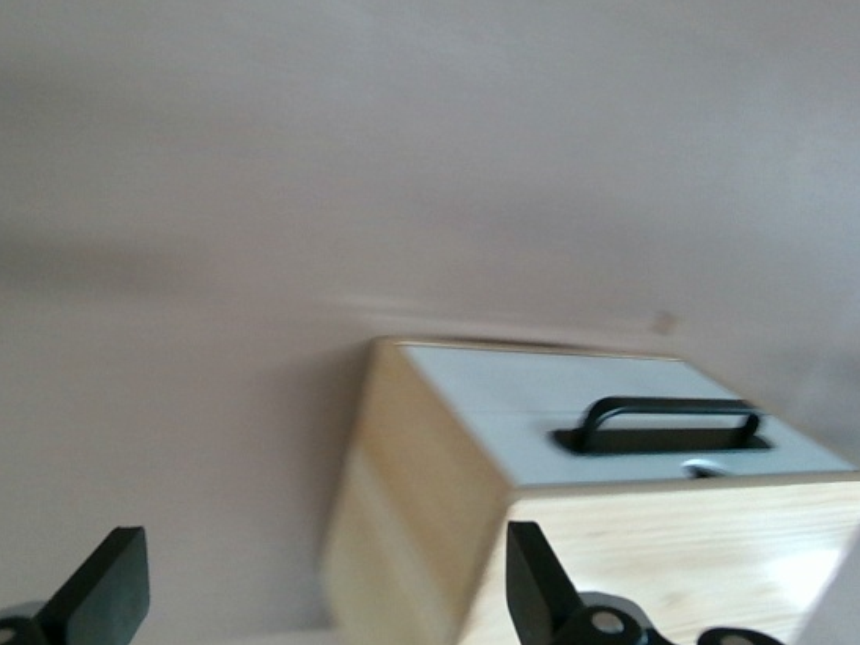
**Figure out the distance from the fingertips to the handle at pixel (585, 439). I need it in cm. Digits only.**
27.2

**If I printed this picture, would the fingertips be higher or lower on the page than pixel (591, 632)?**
higher

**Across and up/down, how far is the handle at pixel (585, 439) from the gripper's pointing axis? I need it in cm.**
right by 14.9 and down by 4.3

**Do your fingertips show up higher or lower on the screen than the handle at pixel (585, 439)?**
lower

